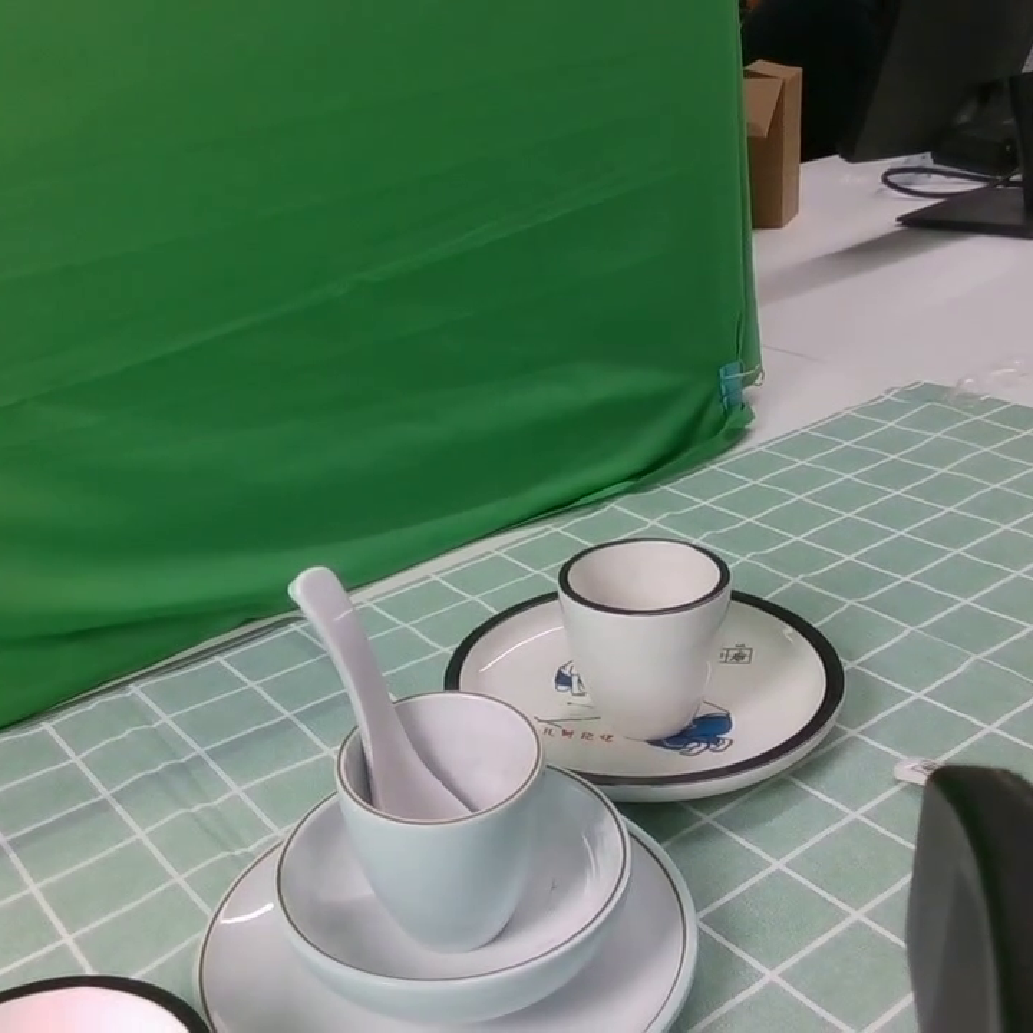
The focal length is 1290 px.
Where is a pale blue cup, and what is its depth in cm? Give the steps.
Location: (444, 865)
Opposite edges: (439, 692), (439, 950)
Span in pixels = 950 − 692 = 258 px
True span ≈ 9.3 cm
Distance from the camera = focal length × true span / span in pixels = 1290 × 9.3 / 258 = 46.5 cm
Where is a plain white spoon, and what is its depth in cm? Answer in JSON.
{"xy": [412, 794], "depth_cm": 47.8}
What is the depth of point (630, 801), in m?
0.568
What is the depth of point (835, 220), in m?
1.643
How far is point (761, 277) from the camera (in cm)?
140.9
